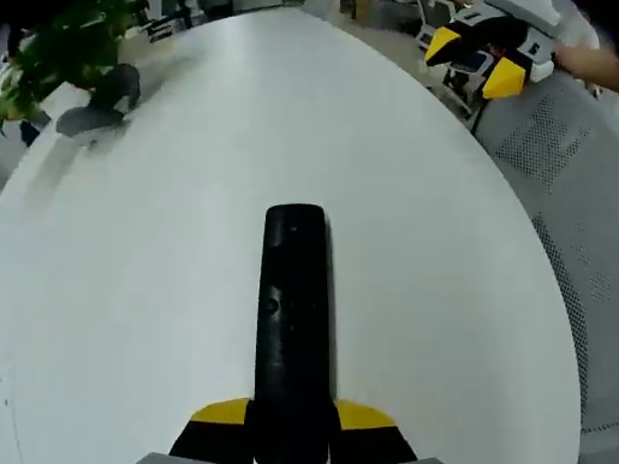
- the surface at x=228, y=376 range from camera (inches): 4.7
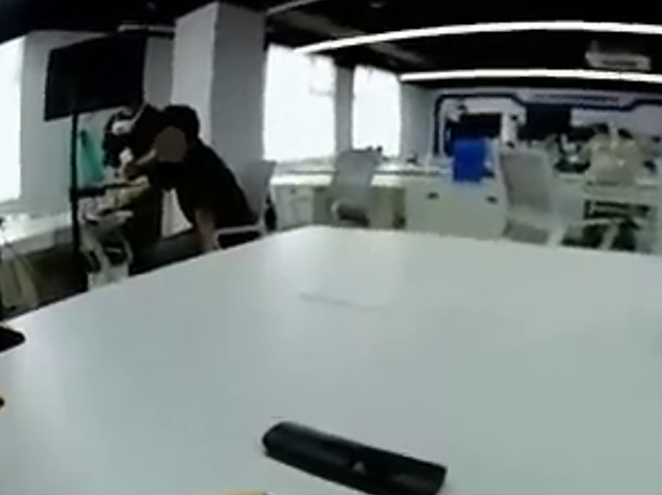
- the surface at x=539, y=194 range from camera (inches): 81.2
